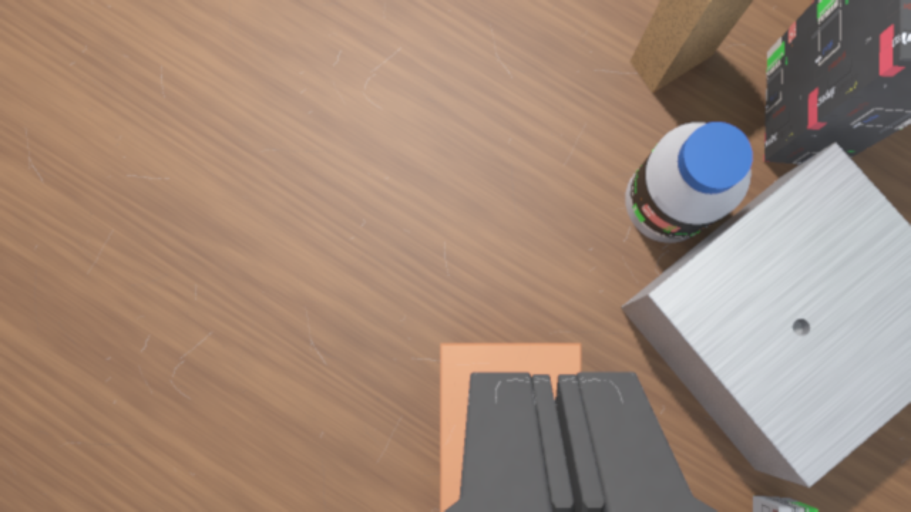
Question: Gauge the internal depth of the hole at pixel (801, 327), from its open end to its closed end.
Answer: About 0.009 m.

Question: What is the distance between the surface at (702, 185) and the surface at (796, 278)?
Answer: About 0.064 m.

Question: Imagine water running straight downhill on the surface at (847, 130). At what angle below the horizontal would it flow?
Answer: About 90°.

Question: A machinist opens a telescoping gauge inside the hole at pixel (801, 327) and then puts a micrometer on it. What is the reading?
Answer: About 0.008 m.

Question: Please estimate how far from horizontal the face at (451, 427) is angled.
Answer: About 0°.

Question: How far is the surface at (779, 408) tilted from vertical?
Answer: About 90°.

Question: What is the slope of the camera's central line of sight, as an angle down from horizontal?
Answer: About 82°.

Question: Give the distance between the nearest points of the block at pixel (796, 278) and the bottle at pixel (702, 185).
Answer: About 0.005 m.

